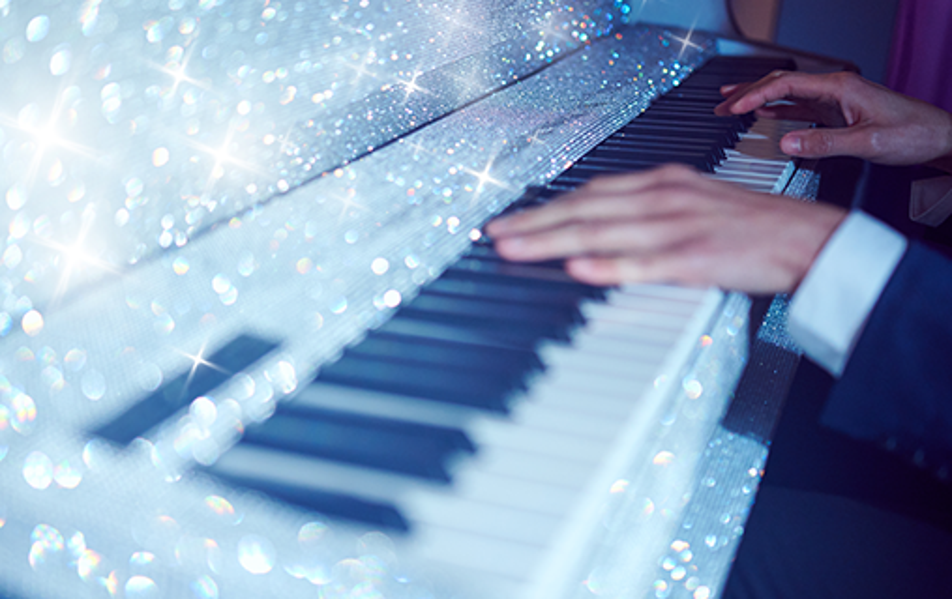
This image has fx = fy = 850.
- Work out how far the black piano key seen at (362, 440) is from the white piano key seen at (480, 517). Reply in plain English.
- approx 52 millimetres
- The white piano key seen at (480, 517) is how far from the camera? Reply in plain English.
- Roughly 290 millimetres.
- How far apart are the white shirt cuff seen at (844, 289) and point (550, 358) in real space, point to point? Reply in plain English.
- Straight line: 146 millimetres.
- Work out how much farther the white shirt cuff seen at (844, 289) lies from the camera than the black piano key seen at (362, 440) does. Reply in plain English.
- Close to 79 millimetres.
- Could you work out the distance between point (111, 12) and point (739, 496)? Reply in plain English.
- It's about 369 millimetres.
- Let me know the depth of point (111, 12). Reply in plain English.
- Close to 348 millimetres.
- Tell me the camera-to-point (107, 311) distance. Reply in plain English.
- 340 millimetres from the camera.
